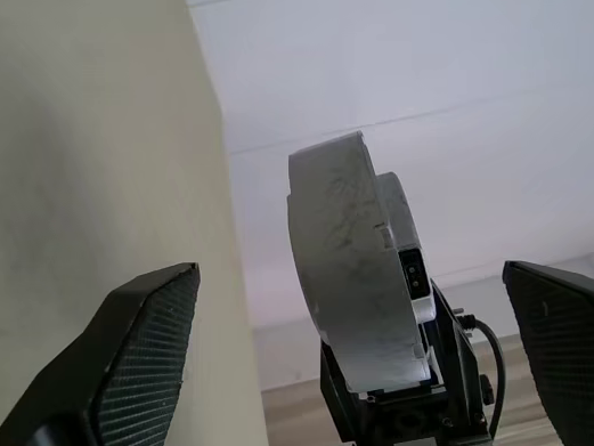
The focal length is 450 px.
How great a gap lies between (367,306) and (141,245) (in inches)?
8.67

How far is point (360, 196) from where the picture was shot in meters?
0.111

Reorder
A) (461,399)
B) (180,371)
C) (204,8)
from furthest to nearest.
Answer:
1. (204,8)
2. (461,399)
3. (180,371)

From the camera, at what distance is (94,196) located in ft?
0.782

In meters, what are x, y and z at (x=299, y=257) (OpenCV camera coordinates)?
(0.000, 0.008, 0.109)

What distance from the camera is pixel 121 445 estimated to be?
0.208 feet

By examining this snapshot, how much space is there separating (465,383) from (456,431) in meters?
0.022

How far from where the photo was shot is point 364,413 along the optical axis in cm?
19.9

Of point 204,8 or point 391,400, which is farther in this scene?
point 204,8

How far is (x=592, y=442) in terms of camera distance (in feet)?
0.235

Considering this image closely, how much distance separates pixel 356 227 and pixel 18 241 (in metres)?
0.132

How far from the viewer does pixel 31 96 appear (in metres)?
0.196

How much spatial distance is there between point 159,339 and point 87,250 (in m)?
0.160

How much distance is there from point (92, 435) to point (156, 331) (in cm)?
2.2

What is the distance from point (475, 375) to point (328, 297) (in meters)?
0.114

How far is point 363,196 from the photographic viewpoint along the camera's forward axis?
11.1cm

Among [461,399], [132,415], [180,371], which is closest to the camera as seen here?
[132,415]

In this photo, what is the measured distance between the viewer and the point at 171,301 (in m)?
0.087

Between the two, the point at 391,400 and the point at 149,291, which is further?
the point at 391,400

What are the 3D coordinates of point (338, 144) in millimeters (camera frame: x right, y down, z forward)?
(12, -22, 128)

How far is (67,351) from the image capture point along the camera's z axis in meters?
0.065

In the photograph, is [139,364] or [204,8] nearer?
[139,364]

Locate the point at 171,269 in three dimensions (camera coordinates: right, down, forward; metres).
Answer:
(-0.027, 0.010, 0.096)
